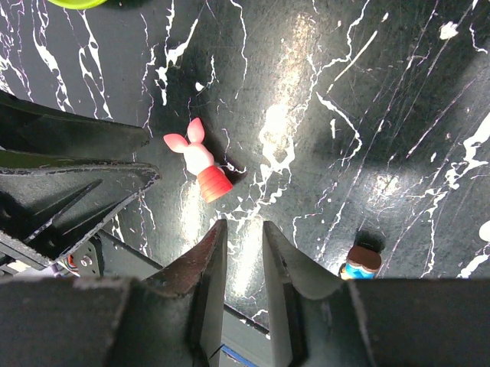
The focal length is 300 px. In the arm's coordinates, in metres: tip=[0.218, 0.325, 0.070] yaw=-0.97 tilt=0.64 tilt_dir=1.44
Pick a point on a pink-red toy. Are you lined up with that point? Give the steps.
Pink-red toy: at (215, 185)
Going straight down, the gripper lands at: (289, 181)
Error right in the image: about -0.046 m
Error up in the image: about -0.006 m
Image right, in the arm's axes = (cos(yaw), sin(yaw)) = (cos(-0.97), sin(-0.97)) = (0.565, -0.825)
Image up, in the arm's axes = (-sin(yaw), cos(yaw)) = (0.825, 0.565)
Move = error right * image right + error up * image up = -0.046 * (0.565, -0.825) + (-0.006) * (0.825, 0.565) = (-0.031, 0.035) m
Goal = tip + move = (0.218, 0.325) + (-0.031, 0.035) = (0.187, 0.360) m
Length of the move = sqrt((-0.031)^2 + 0.035^2) = 0.047 m
Lined up (within 0.02 m)? 0.047 >= 0.02, so no
